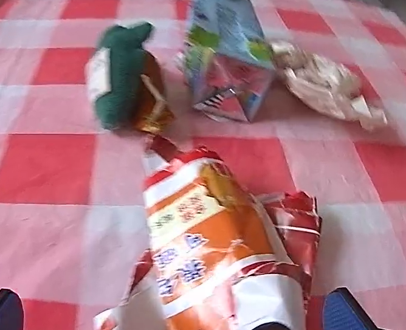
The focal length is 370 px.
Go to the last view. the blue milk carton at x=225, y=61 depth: 22.0 cm
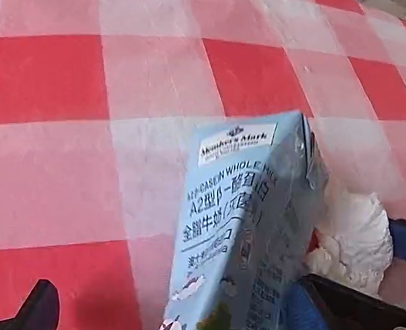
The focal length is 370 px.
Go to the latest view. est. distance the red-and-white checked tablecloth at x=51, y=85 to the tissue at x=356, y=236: 15.1 cm
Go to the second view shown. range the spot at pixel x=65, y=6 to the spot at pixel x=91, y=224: 12.6 cm
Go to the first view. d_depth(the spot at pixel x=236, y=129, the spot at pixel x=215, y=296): 10.2 cm
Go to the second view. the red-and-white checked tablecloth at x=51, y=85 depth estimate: 15.9 cm
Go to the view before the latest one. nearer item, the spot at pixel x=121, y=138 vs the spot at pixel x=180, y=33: the spot at pixel x=121, y=138
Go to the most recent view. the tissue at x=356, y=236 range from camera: 15.1 cm
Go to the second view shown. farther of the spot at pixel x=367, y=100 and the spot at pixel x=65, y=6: the spot at pixel x=367, y=100
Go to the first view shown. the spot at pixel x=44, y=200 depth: 17.9 cm
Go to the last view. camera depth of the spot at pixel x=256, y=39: 21.9 cm
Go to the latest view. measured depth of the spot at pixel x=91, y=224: 13.5 cm
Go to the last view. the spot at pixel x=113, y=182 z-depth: 14.7 cm
